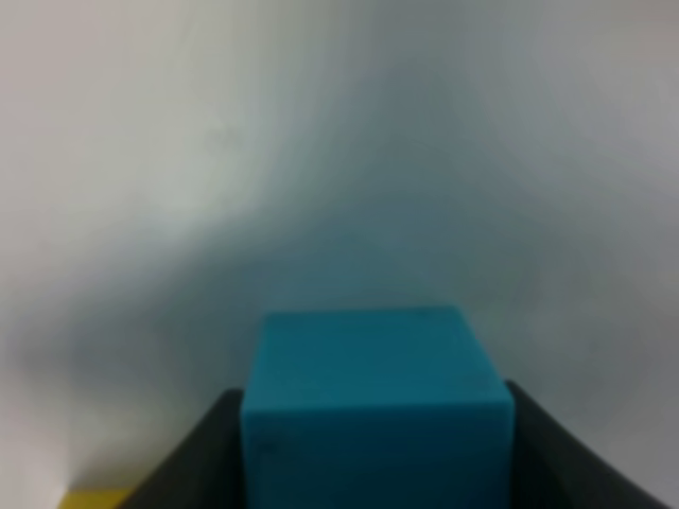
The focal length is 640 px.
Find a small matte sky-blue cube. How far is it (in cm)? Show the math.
Location: (376, 408)
Endpoints: (242, 408), (512, 408)
Size in pixels = 512 - 242 = 270 px
True size ~ 4.1 cm
Distance = focal length * true size / size in pixels = 640 * 4.1 / 270 = 9.7 cm
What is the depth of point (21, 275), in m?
0.12
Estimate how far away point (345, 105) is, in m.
0.12
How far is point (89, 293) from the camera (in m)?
0.13
